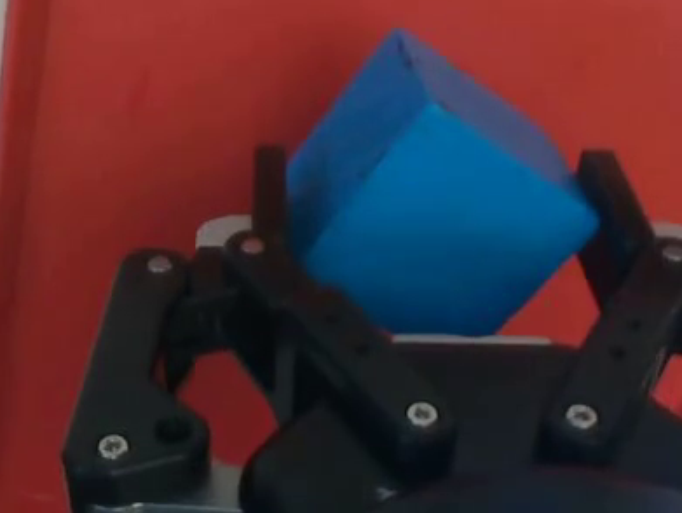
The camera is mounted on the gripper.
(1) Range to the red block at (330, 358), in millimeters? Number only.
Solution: no red block in view
